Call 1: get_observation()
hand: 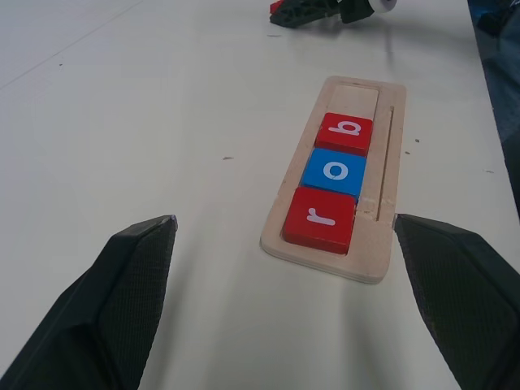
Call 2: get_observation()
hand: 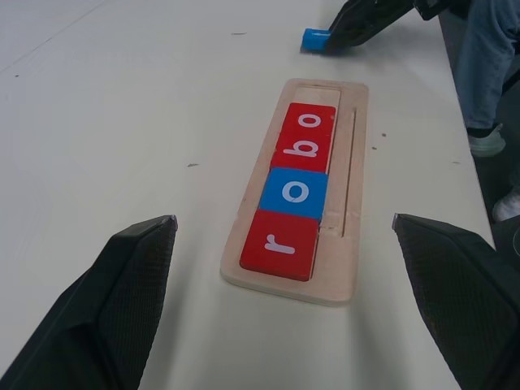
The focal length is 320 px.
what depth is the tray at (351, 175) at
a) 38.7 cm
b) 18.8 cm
b) 18.8 cm
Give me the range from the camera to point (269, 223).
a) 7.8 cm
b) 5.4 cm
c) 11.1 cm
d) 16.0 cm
d) 16.0 cm
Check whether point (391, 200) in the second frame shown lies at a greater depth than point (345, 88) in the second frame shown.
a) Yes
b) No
b) No
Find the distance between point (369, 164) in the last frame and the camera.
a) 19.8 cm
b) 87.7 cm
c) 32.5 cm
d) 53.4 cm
a) 19.8 cm
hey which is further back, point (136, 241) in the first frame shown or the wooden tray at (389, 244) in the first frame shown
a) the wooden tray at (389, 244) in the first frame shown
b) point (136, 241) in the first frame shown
a) the wooden tray at (389, 244) in the first frame shown
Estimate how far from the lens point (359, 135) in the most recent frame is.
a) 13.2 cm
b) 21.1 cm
b) 21.1 cm
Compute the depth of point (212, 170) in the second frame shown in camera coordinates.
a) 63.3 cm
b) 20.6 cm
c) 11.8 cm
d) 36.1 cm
b) 20.6 cm
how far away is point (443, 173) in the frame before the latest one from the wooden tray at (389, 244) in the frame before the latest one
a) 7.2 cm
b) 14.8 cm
a) 7.2 cm
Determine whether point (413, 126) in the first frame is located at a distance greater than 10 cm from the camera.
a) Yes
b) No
a) Yes
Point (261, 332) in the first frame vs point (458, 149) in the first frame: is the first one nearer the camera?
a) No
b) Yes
b) Yes
